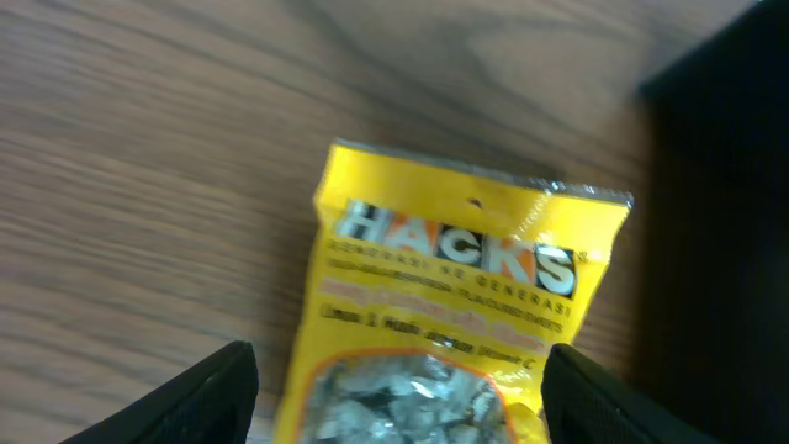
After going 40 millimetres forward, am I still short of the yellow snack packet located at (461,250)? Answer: yes
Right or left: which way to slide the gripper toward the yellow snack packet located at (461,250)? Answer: right
